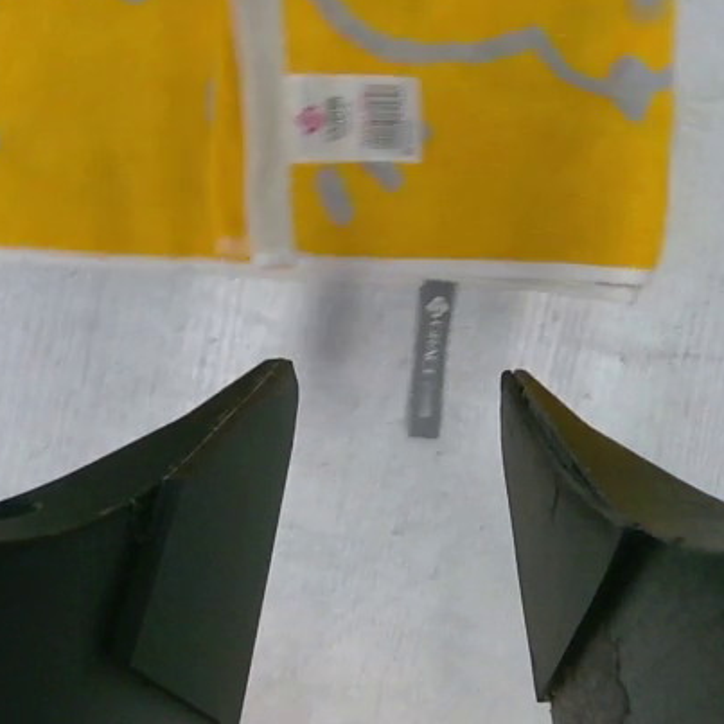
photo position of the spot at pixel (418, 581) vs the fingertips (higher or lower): Lower
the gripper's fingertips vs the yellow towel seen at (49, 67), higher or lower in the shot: Lower
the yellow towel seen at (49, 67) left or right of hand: Left
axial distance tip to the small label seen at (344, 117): 0.141 meters
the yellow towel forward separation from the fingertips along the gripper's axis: 0.144 meters
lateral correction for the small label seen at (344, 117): Left
